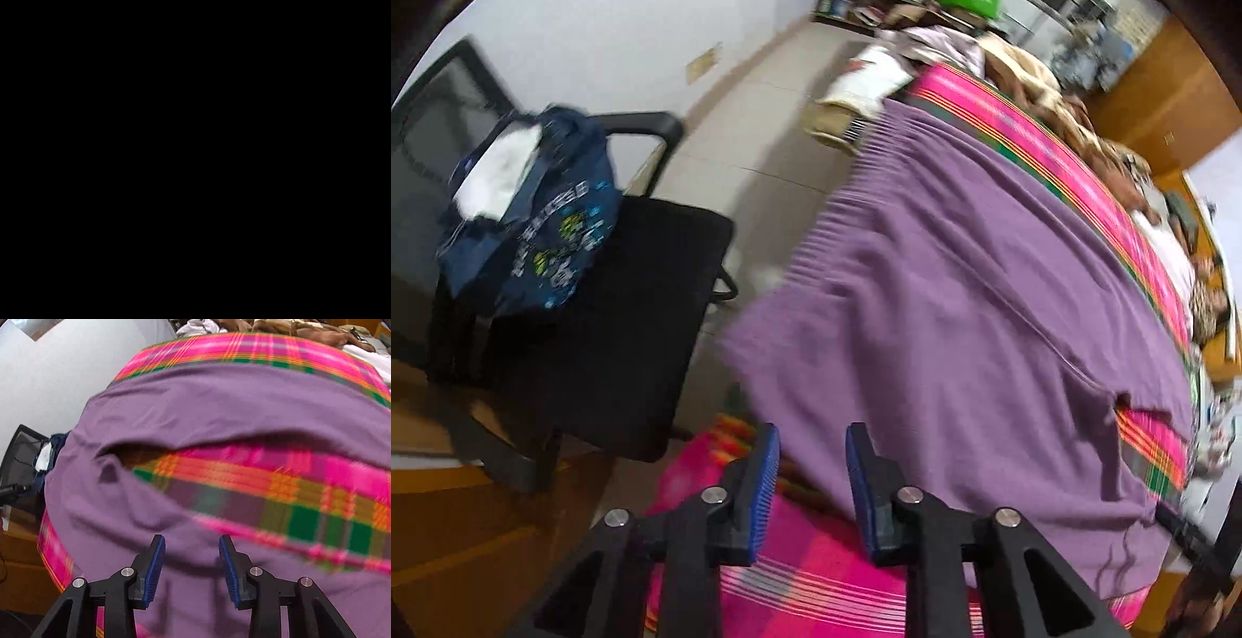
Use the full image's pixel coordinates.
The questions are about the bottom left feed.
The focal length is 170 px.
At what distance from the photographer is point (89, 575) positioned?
17.5 centimetres

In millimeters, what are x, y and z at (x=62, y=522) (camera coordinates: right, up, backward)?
(-245, -74, -235)

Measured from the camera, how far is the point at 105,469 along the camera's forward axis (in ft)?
0.777

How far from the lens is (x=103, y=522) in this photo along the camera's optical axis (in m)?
0.195

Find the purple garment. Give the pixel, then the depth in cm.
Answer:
(194,404), 23.4 cm

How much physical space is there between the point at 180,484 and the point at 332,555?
0.598ft

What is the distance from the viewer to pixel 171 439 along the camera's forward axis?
0.216 metres

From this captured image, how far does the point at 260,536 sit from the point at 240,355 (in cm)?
31.7

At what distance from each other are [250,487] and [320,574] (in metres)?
0.115

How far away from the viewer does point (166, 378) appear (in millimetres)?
297

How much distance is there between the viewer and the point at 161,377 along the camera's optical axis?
0.305 meters

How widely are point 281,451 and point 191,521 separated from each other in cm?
12.3

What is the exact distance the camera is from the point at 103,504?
215mm

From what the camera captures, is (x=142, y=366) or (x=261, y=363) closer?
(x=261, y=363)

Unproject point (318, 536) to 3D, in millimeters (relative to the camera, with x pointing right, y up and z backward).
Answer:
(118, -52, -125)

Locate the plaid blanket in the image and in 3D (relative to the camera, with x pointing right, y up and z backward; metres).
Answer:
[290,492], at (0.095, -0.013, -0.151)

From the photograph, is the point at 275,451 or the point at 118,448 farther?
the point at 118,448

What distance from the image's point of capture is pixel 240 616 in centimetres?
11.2
